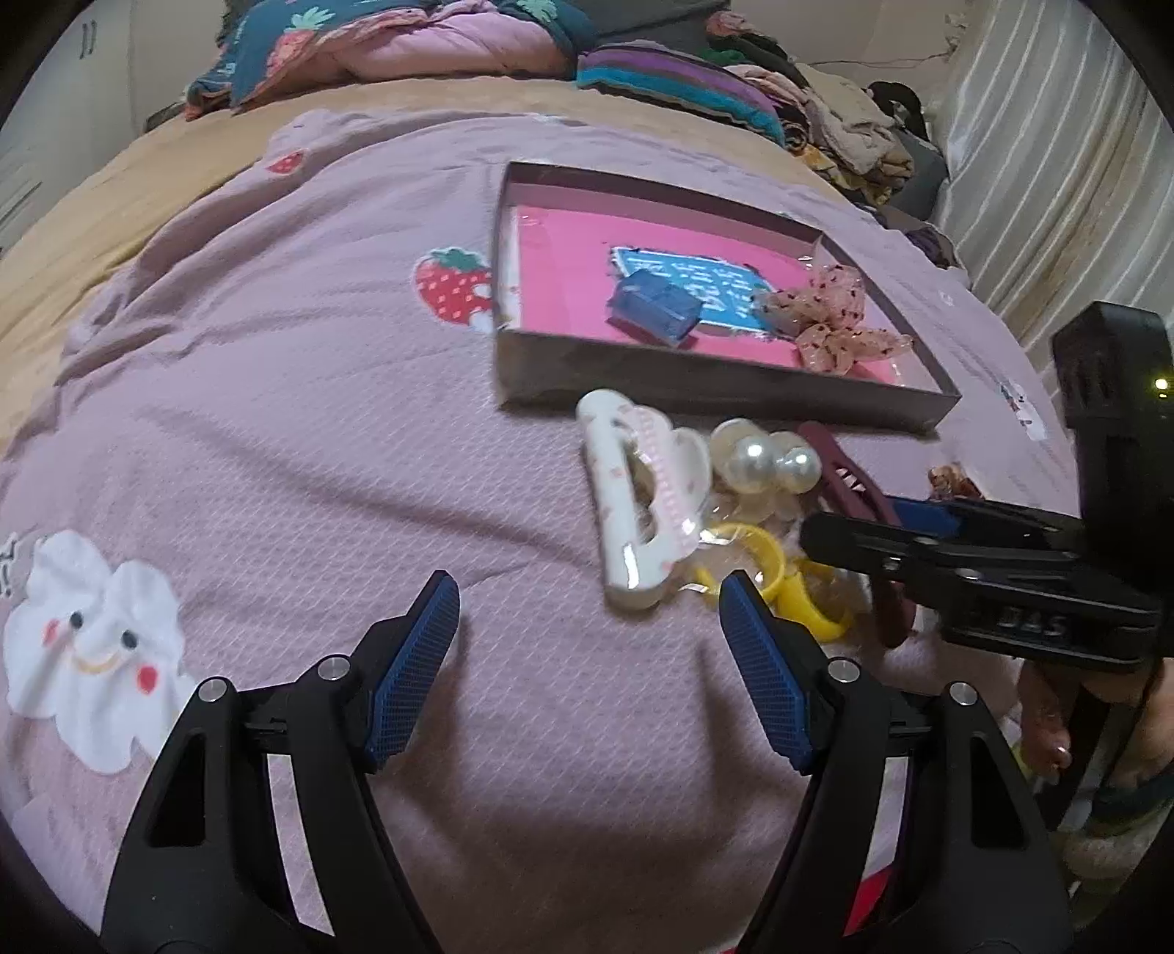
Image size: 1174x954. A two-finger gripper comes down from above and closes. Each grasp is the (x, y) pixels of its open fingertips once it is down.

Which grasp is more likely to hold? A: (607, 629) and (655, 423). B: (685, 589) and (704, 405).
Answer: A

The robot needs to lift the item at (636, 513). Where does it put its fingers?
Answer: [[526, 456], [729, 542]]

